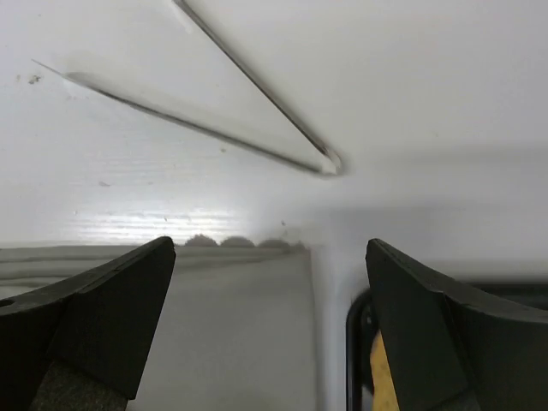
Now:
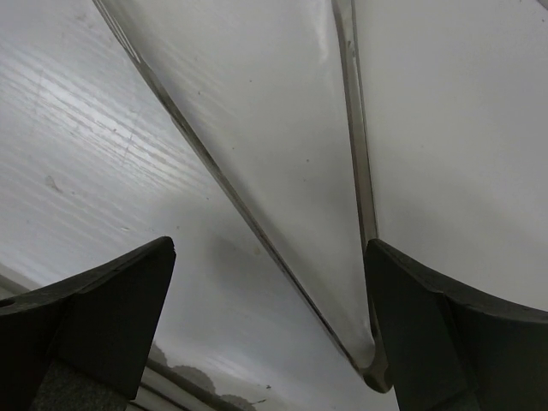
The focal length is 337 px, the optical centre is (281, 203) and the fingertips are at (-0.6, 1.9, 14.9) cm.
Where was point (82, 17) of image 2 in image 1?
[69, 97]
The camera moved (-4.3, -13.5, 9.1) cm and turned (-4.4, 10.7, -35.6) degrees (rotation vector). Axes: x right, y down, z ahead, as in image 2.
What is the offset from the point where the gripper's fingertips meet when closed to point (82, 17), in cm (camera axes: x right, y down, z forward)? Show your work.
Same point in image 1: (69, 97)
Lens distortion: small
With the camera's turn undone = (69, 97) rotated by (4.4, -10.7, 35.6) degrees = (96, -91)
Disparity in y = -91 - 17 = -108 px
Pixels from centre = -91 - 203 = -294 px
Depth = (focal length * move down - pixels from centre * move ahead) / disparity = (337 * (-13.5) - (-294) * 9.1) / (-108) = (-4549.5 - (-2675.4)) / (-108) = -1874.1 / (-108) = 17.4 cm
Right of the camera: about -10.5 cm
Down from the camera: about -9.8 cm
Offset = (right, down, depth) - fingertips = (-10.5, -9.8, 17.4) - (-0.6, 1.9, 14.9) = (-9.9, -11.7, 2.5) cm
If I closed now, would that point be between the fingertips? no
